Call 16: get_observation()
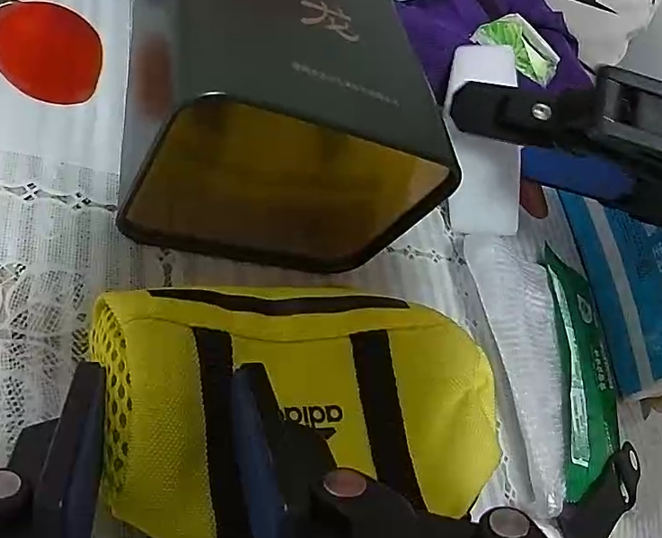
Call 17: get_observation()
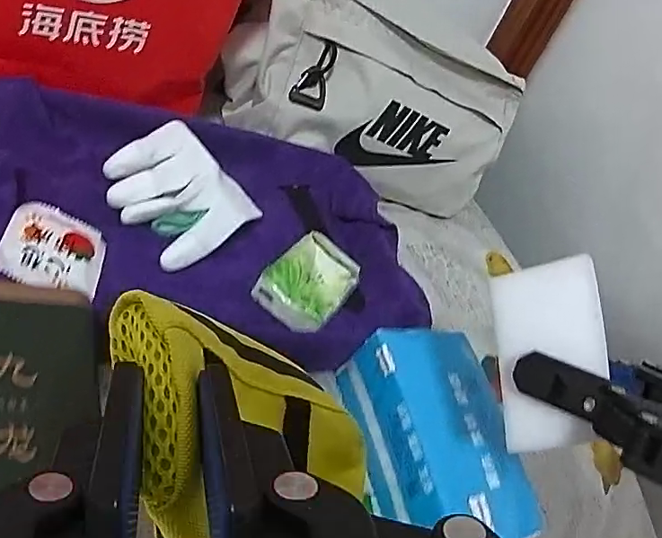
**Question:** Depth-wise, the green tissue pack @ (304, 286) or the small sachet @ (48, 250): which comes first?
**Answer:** That would be the small sachet.

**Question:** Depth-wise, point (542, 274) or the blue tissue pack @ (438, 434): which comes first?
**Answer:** Point (542, 274) is closest.

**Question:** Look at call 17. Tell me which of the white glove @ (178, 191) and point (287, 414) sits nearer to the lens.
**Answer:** The closer one is point (287, 414).

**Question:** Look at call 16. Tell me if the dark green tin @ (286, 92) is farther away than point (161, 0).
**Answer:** no

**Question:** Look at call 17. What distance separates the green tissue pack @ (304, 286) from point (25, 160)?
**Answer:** My estimate is 215mm.

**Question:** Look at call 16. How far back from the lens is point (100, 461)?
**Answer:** Around 95mm.

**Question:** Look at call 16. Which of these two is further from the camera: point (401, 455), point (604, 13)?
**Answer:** Farther: point (604, 13)

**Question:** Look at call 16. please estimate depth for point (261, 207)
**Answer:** The depth is 142mm.

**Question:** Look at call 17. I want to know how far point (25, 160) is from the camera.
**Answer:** Looks like 339mm.

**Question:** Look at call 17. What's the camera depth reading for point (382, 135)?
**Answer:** It's roughly 509mm from the lens.

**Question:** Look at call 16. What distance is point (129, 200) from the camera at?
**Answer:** Depth: 131mm.

